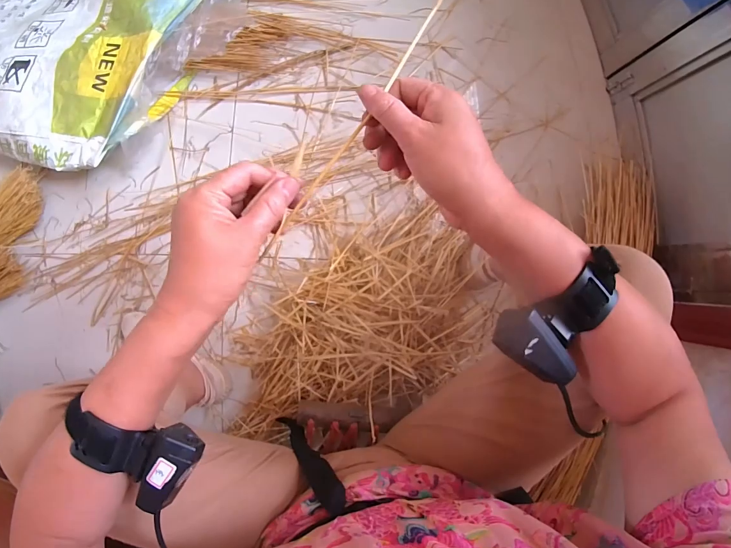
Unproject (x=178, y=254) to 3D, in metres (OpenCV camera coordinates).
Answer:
(-0.117, -0.013, 0.228)

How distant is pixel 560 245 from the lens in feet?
0.76

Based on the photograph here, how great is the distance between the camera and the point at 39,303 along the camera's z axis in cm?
61.0

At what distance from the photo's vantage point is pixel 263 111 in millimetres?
691

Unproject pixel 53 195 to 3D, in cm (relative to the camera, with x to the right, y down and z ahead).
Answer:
(-63.6, -17.4, 61.3)

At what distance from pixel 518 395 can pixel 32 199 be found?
34.08 inches

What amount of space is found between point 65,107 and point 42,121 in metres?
0.05

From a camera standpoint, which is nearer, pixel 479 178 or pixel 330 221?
pixel 479 178

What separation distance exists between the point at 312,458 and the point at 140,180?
594 mm

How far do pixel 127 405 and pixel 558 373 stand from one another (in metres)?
0.29

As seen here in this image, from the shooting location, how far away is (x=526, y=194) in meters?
0.73

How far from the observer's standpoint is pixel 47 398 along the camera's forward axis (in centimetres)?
24.5

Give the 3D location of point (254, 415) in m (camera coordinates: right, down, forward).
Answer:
(-0.183, 0.240, 0.614)

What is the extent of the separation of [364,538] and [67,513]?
215 mm

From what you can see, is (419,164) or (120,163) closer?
(419,164)

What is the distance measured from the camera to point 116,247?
0.64 m

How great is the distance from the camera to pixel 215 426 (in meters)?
0.64

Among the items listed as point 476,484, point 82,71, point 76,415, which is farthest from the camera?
point 82,71

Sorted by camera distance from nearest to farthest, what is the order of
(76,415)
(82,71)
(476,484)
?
(76,415)
(476,484)
(82,71)

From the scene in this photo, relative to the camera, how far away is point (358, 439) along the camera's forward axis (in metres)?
0.55

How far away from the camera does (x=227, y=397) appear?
2.155ft

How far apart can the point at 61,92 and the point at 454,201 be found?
0.76 meters
